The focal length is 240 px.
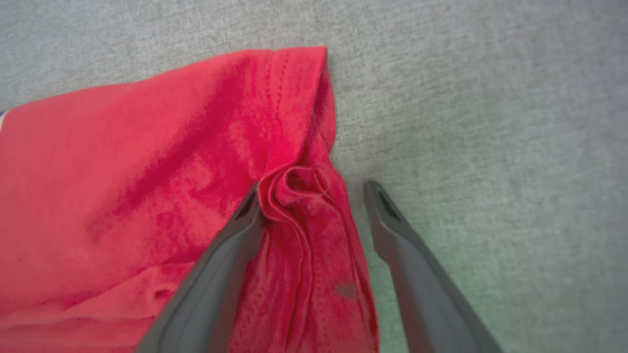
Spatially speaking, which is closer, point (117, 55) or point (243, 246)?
point (243, 246)

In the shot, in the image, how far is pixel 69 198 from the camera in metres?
0.094

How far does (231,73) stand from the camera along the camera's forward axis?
0.286 ft

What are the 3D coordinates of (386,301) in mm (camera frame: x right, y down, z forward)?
(29, 49, 92)

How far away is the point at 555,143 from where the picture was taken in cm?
8.1

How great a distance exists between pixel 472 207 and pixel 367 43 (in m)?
0.071

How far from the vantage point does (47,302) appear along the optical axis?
10.2 cm

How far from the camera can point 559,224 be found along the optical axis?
8.2 centimetres

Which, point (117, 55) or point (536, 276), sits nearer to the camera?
point (536, 276)

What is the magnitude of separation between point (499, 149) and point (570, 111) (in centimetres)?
2.8

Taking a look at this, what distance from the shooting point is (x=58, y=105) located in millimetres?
101

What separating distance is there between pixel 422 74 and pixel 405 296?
0.074 meters

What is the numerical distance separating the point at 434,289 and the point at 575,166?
71mm

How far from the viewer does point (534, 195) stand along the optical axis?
8.3cm

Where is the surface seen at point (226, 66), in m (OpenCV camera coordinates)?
(-0.031, -0.039, 0.086)

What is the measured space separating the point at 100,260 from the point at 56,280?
0.104ft

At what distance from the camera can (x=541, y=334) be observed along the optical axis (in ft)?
0.278

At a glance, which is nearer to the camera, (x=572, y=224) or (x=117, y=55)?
(x=572, y=224)

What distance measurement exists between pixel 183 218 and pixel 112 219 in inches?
1.09

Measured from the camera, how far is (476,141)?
0.278 ft

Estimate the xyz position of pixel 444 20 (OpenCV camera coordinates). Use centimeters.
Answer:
(4.8, -5.6, 8.5)
